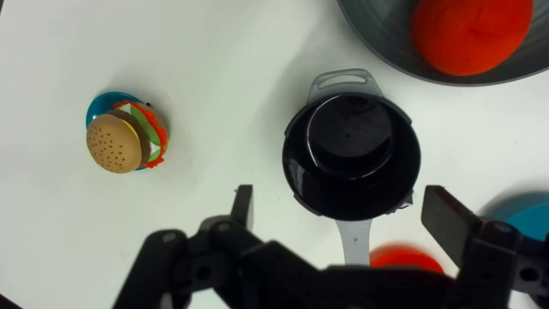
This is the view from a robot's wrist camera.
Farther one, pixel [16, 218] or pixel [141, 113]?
Pixel [16, 218].
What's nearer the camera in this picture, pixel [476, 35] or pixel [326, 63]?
Pixel [476, 35].
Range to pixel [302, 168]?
32.2 centimetres.
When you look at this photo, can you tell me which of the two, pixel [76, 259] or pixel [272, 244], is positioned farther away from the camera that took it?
Pixel [76, 259].
